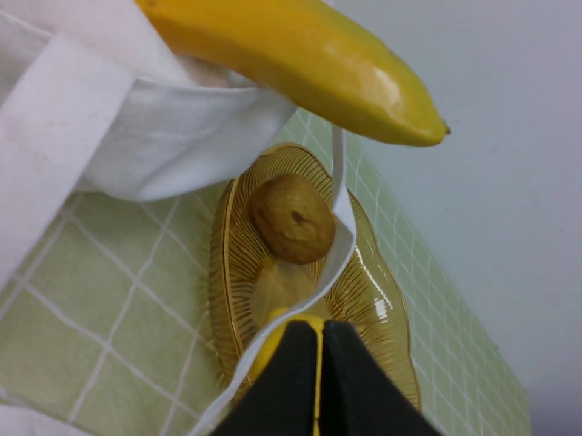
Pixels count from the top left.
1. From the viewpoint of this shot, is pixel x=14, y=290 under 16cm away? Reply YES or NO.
NO.
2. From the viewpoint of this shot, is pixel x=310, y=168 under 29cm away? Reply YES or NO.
NO.
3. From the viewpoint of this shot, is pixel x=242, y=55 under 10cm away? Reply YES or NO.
NO.
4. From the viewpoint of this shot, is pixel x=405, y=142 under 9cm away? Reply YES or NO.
NO.
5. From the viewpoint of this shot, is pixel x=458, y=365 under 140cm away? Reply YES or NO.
YES.
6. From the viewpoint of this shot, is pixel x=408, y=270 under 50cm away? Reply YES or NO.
NO.
